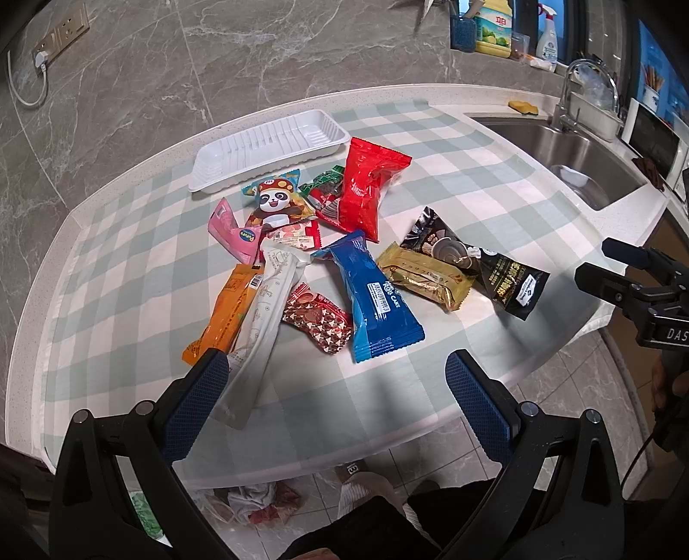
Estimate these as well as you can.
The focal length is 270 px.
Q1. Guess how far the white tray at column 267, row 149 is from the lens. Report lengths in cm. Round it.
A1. Roughly 57 centimeters.

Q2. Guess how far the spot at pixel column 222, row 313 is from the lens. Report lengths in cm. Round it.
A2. Roughly 28 centimeters.

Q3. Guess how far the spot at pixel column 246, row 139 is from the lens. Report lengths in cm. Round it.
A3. Roughly 59 centimeters.

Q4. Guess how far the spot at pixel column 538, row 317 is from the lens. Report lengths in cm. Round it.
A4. Roughly 24 centimeters.

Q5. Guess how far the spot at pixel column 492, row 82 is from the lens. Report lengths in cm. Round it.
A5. Roughly 66 centimeters.

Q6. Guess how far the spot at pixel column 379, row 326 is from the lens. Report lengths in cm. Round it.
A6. Roughly 24 centimeters.

